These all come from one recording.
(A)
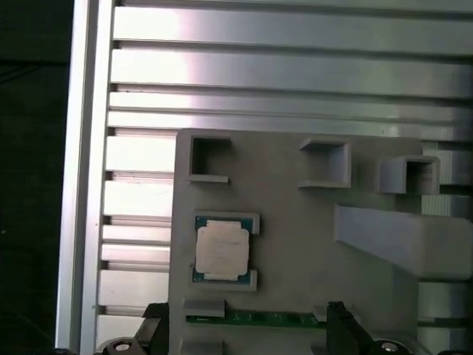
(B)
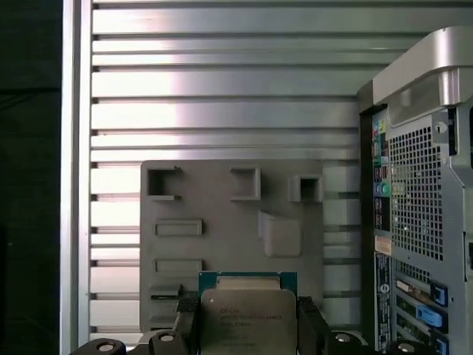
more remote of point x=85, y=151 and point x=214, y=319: Point x=85, y=151.
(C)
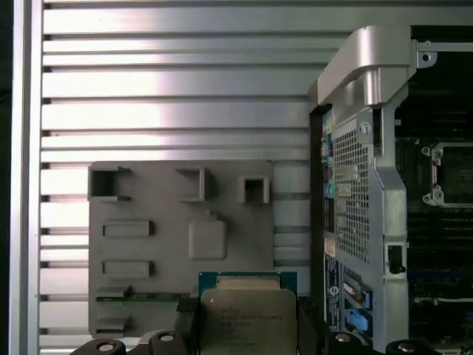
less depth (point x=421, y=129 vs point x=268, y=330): Point x=268, y=330.
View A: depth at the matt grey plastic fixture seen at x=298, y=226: 11.6 inches.
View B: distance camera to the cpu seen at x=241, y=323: 5.8 inches.
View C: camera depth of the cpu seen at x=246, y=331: 5.8 inches.
